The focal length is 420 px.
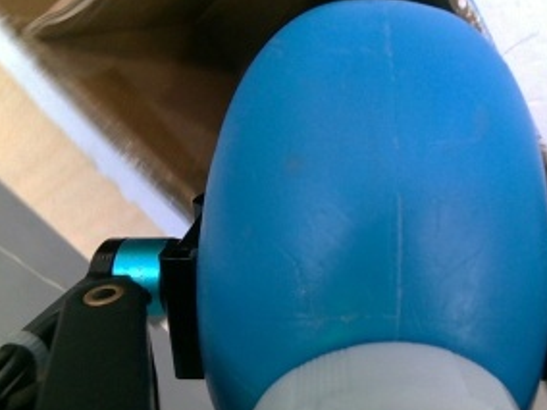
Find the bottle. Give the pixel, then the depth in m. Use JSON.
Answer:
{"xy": [378, 197], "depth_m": 0.067}

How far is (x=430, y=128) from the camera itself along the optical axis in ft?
0.225

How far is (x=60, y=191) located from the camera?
0.347 m

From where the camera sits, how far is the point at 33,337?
0.076 meters

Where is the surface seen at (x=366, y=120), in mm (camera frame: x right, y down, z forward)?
(16, -14, 70)

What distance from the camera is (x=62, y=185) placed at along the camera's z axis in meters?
0.344

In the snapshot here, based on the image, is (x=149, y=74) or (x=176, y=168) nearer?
(x=176, y=168)

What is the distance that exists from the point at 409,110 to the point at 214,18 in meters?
0.221

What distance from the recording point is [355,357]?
6.0 cm

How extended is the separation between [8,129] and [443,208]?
0.350m

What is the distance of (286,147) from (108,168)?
0.286 m

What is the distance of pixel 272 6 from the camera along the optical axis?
251mm

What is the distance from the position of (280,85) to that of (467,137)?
0.112ft

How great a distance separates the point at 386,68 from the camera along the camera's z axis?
72 mm

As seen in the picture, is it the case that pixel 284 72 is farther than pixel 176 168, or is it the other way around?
pixel 176 168

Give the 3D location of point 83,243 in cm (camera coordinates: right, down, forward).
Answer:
(-15.8, 3.2, 36.6)

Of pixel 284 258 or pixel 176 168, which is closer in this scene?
pixel 284 258

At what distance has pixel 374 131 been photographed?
0.069m
